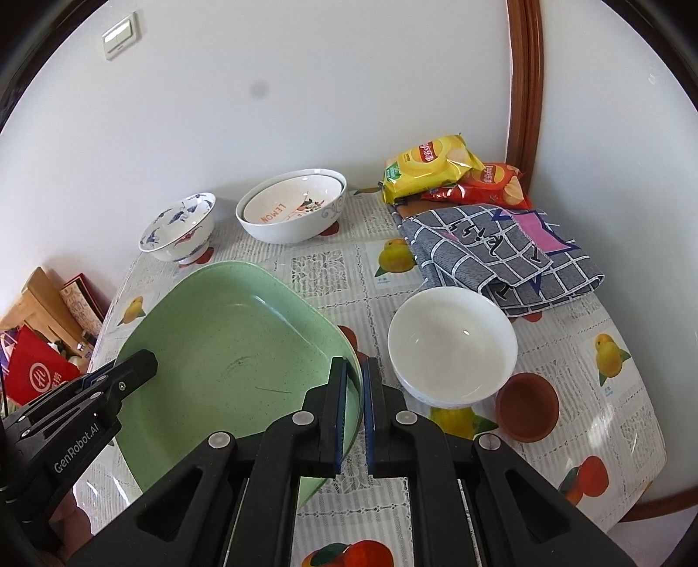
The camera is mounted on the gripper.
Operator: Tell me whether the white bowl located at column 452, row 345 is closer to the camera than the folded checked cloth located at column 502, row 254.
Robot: Yep.
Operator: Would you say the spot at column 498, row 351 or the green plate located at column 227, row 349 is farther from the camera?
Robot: The spot at column 498, row 351.
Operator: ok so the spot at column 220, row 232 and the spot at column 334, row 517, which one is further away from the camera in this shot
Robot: The spot at column 220, row 232.
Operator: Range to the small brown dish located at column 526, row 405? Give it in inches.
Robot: 8.2 inches.
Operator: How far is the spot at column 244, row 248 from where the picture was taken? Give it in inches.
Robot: 17.7 inches.
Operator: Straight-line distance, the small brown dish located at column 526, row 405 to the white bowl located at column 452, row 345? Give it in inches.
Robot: 4.1 inches.
